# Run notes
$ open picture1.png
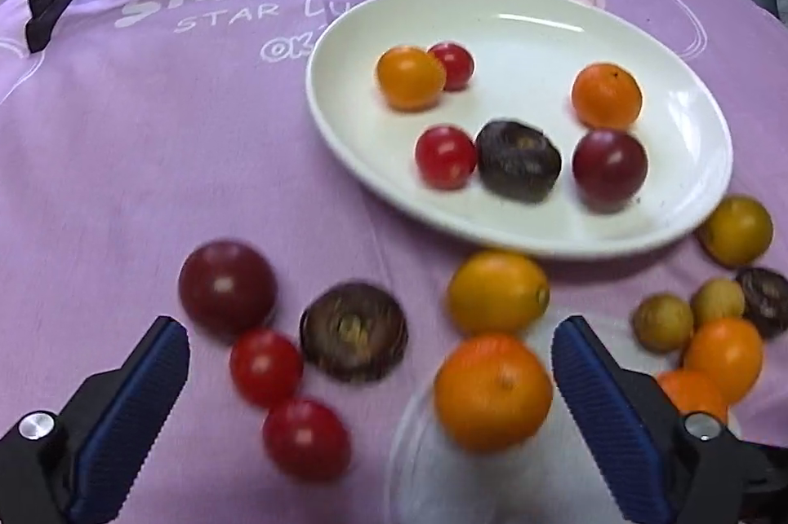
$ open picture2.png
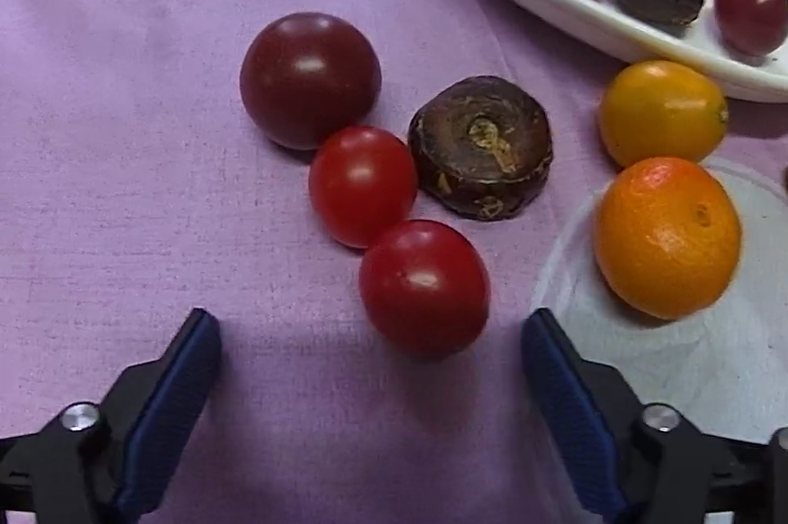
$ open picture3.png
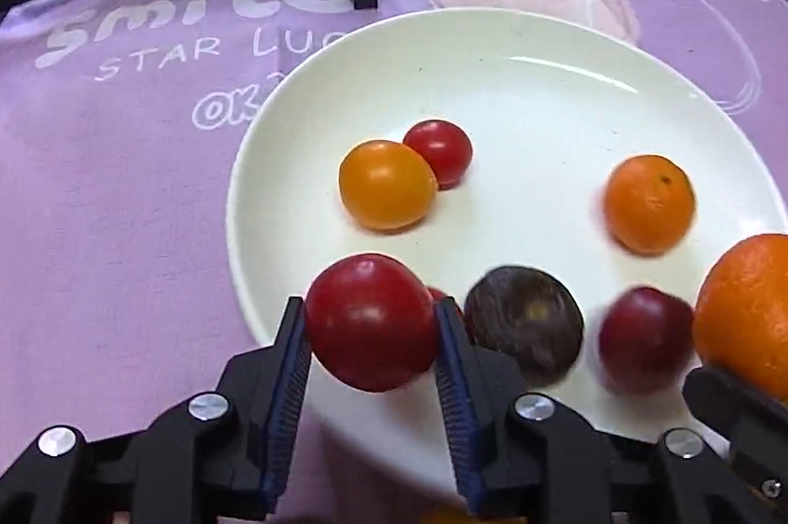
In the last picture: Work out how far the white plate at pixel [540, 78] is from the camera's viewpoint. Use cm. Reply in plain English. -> Looks like 26.6 centimeters.
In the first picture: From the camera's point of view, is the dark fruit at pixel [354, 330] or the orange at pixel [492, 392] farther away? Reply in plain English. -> The dark fruit is the farther one.
